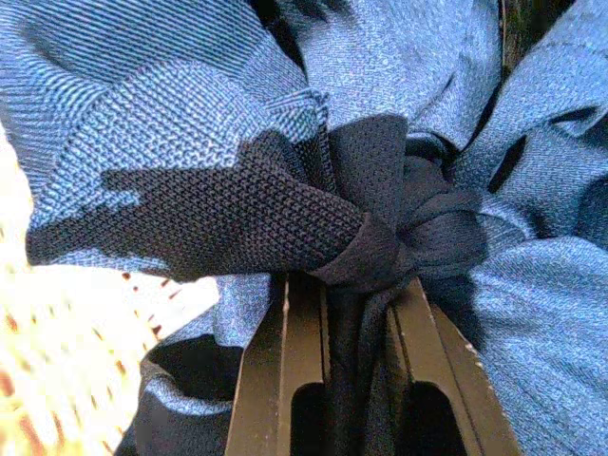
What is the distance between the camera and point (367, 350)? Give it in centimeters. 8 cm
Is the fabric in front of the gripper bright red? No, it's blue.
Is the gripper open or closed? The gripper looks mostly closed, with its fingers pinching the fabric.
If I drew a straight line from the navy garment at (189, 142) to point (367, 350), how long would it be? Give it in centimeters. 6 cm
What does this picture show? A close-up of a gripper's fingers at the bottom holding bunched blue fabric, with a bright, pale area on the left.
